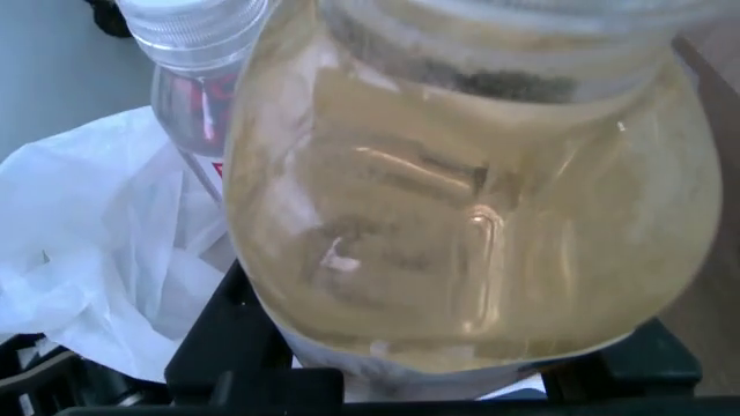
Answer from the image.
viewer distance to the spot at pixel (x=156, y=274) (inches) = 10
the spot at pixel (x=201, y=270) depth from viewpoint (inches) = 10
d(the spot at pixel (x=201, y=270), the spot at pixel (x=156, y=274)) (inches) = 1
